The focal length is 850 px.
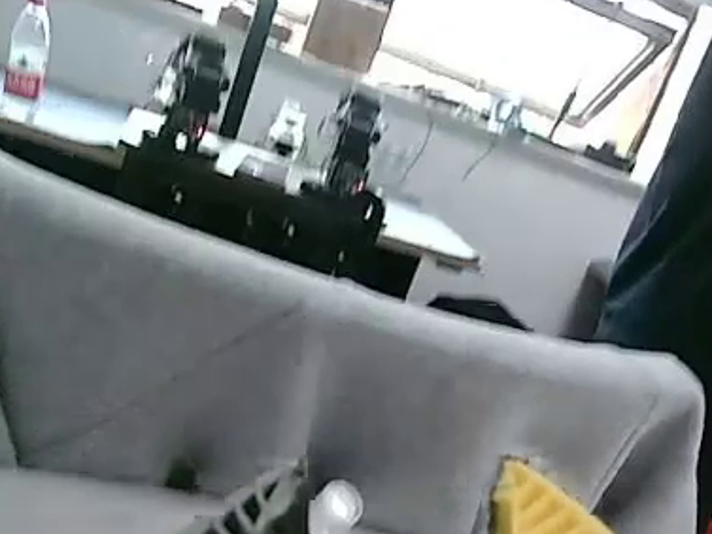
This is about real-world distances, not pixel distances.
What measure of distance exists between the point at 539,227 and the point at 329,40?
0.738 metres

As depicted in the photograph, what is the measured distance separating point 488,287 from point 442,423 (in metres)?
1.701

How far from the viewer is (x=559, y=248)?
2248 millimetres

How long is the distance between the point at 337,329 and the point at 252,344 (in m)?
0.049

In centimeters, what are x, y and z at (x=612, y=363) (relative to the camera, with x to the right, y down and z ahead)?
(16.5, 6.2, 54.1)

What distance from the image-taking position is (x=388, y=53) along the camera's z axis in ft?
6.424

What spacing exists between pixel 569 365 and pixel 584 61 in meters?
1.631

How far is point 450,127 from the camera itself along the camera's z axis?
2.087m

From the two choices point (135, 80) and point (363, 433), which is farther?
point (135, 80)

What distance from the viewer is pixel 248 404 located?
50.1 centimetres

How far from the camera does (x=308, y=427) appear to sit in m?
0.514

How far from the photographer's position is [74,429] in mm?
494

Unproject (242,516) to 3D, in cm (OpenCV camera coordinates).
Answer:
(-1.5, 3.2, 10.9)

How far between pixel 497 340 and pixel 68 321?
249mm

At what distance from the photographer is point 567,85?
202.2cm

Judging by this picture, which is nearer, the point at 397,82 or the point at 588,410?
the point at 588,410

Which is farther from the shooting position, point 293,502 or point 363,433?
point 363,433

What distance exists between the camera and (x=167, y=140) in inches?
41.18

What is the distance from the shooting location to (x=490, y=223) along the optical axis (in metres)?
2.180

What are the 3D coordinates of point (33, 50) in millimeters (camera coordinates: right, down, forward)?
(-560, -376, 1521)

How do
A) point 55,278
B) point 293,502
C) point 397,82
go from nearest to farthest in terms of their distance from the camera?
point 293,502 < point 55,278 < point 397,82

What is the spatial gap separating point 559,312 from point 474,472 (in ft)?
6.020

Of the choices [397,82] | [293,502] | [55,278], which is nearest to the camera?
[293,502]
